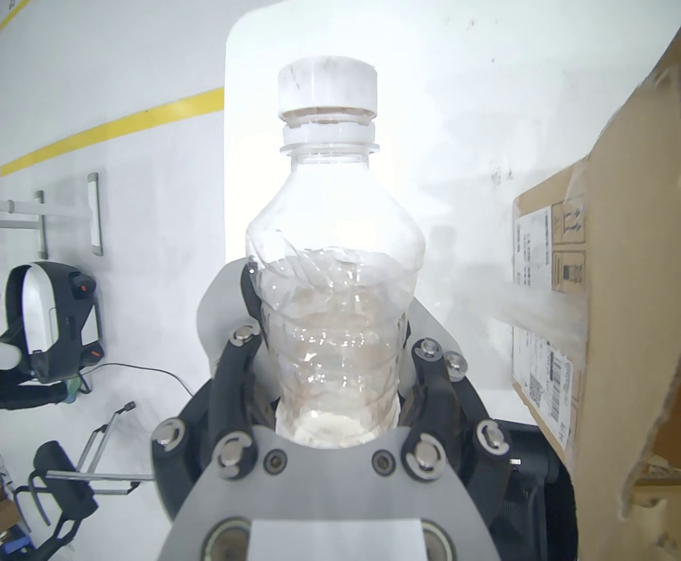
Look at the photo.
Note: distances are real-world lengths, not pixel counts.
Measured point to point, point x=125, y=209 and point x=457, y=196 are 1677 mm apart.
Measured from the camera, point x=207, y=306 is 110 mm away.
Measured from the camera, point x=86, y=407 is 1687 mm away.
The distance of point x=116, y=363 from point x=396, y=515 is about 2046 mm.
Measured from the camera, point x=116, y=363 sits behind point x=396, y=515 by 1470 mm.
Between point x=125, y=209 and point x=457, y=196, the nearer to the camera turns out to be point x=457, y=196.
